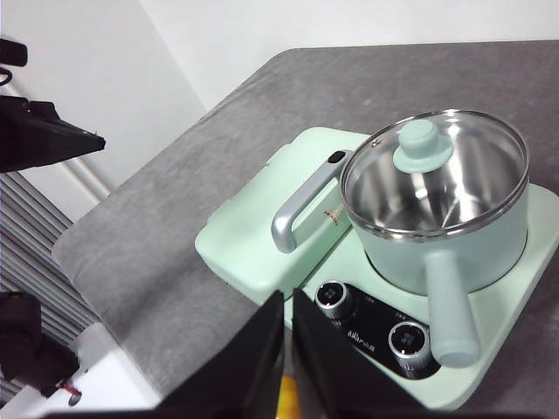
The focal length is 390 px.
the surface at (42,28) depth (from camera): 1.3 m
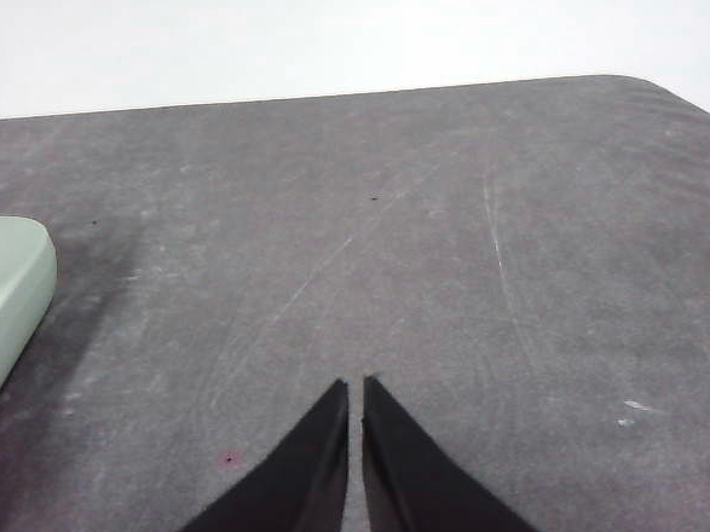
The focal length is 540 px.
the surface at (137,156) depth (from camera): 0.6 m
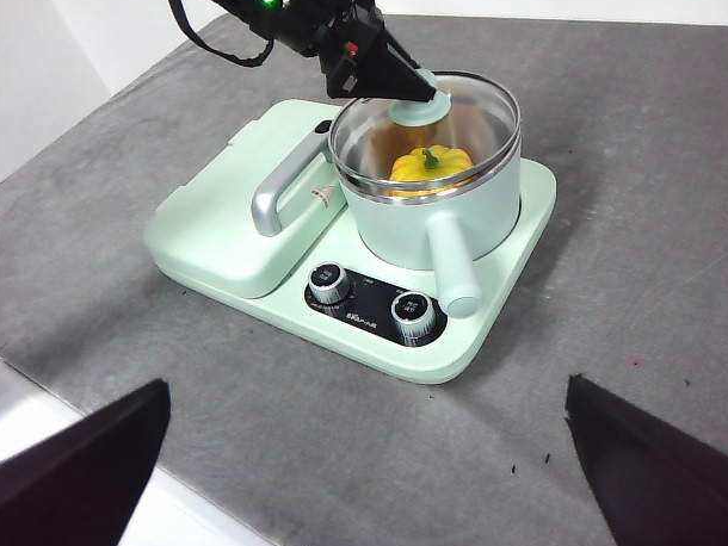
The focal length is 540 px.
the surface at (154,287) depth (from camera): 0.6 m
